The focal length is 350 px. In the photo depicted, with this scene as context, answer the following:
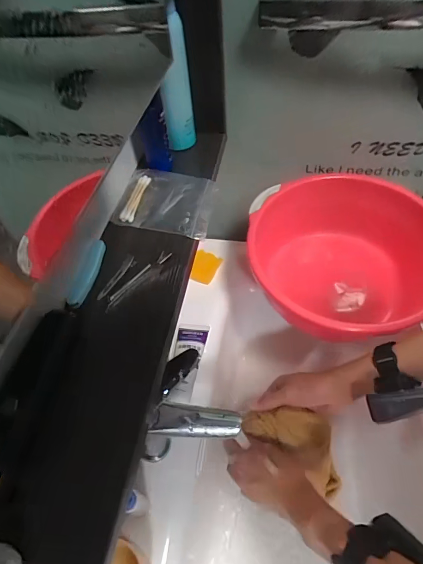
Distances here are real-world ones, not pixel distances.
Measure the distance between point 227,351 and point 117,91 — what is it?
49.5 cm

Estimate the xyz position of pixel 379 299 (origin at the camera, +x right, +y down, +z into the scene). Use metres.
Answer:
(0.299, 0.031, 0.619)

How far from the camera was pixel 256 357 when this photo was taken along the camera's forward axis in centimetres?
68.9

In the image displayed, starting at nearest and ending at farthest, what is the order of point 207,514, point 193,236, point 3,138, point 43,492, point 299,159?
point 43,492, point 193,236, point 207,514, point 299,159, point 3,138

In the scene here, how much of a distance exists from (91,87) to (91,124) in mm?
86

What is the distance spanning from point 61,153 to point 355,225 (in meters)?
0.58

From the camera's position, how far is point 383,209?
61.2 centimetres

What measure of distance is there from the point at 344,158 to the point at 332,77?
13.9cm

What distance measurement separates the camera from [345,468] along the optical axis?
0.53m

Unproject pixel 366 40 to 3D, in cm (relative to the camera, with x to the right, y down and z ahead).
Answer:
(20.0, -31.0, 44.8)

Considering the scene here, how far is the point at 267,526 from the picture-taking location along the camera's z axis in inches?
21.29

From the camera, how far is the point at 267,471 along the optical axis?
424 mm

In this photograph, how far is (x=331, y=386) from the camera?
1.494 feet

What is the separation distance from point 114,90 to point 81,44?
0.08m

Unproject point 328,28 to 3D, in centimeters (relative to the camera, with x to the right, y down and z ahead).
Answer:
(14.9, -32.4, 44.6)

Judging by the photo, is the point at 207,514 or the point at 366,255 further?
the point at 366,255

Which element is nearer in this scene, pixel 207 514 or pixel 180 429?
pixel 180 429

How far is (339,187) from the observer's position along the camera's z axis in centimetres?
60.5

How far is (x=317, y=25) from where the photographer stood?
1.450 feet

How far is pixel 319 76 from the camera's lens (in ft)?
1.67

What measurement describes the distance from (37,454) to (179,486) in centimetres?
35.3

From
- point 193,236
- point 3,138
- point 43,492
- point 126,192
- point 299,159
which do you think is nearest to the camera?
point 43,492

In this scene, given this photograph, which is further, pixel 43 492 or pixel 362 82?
pixel 362 82
